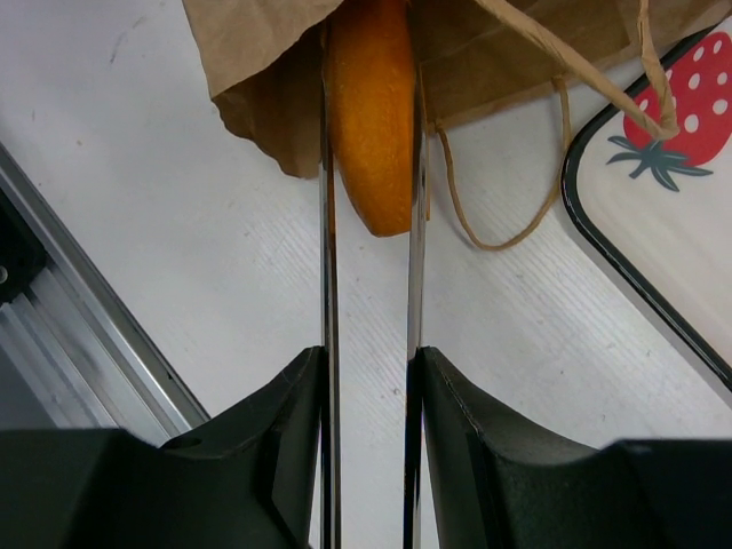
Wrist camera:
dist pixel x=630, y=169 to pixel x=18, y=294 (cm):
43.9
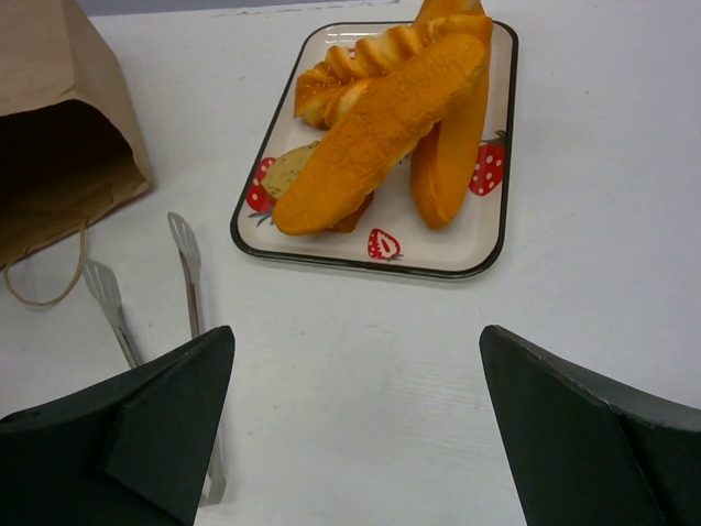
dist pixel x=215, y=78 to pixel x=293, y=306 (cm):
36.9
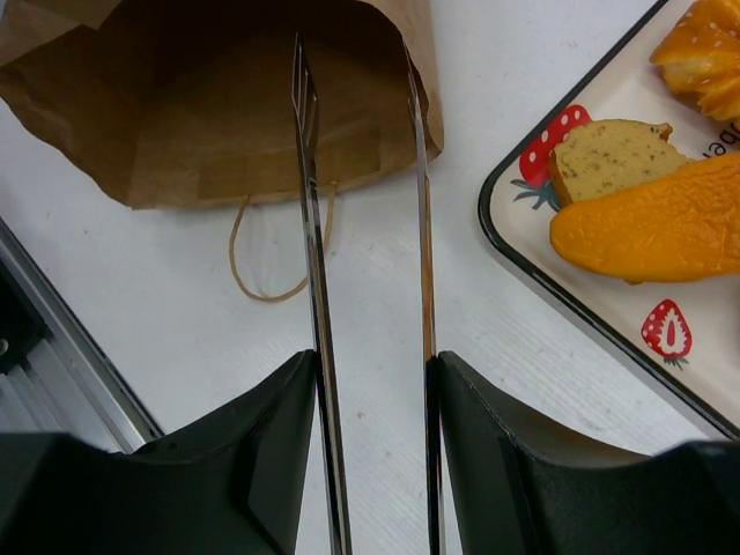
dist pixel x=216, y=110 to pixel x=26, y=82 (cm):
14.3
